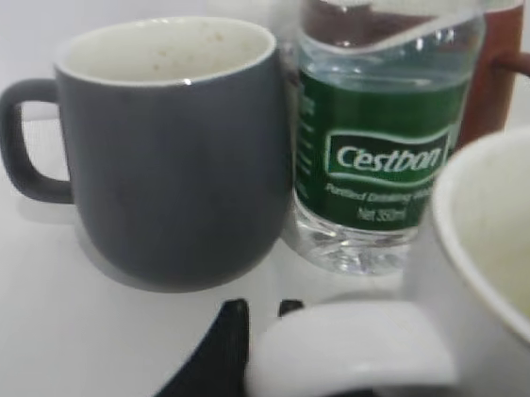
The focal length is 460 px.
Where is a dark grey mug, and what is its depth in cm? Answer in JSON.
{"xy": [168, 151], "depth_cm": 14.5}
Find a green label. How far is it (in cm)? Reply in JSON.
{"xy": [378, 141], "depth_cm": 15.1}
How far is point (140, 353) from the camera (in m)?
0.16
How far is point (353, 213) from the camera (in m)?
0.17
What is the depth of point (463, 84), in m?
0.15
